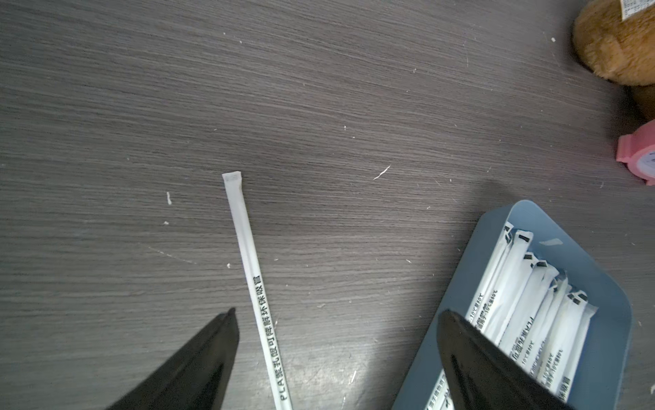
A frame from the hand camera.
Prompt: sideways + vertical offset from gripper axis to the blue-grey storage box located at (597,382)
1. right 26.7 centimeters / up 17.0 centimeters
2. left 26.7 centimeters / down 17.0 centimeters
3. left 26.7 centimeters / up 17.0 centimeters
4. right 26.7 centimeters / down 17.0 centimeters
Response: 4.

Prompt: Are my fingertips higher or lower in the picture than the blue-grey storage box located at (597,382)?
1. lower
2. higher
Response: 2.

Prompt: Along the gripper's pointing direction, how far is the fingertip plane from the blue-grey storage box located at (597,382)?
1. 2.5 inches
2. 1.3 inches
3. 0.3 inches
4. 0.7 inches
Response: 1.

